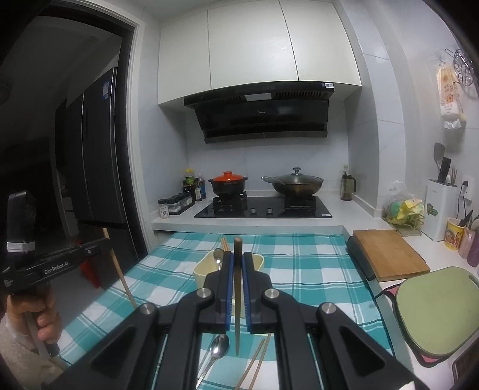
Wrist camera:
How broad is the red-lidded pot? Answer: 20.3 centimetres
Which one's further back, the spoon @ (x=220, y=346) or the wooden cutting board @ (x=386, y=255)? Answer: the wooden cutting board
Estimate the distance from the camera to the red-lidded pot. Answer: 109.3 centimetres
